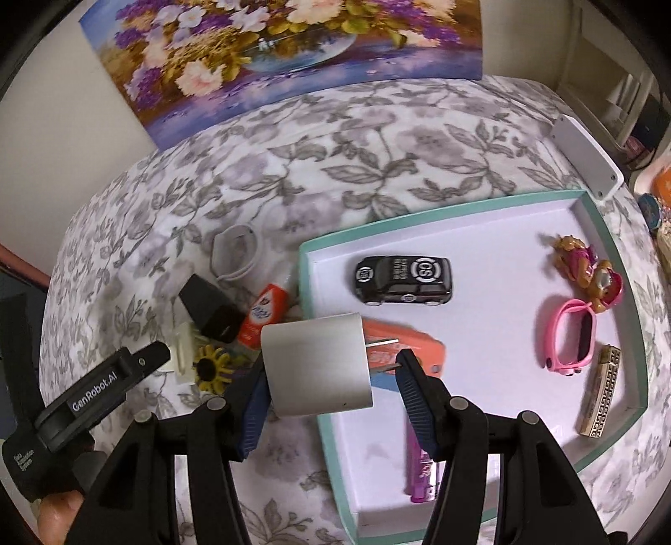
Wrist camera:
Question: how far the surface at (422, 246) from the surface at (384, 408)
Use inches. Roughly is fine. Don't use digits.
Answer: Five inches.

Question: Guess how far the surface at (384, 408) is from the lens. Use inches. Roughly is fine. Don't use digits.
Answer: Six inches.

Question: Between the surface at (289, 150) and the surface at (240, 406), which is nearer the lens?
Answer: The surface at (240, 406).

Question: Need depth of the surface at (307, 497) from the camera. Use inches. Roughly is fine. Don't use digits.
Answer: Six inches.

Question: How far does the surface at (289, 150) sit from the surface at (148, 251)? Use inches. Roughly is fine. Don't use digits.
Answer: Nine inches.

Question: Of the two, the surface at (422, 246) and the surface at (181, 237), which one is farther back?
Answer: The surface at (181, 237).

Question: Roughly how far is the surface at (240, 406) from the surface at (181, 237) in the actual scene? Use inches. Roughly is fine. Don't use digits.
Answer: Ten inches.

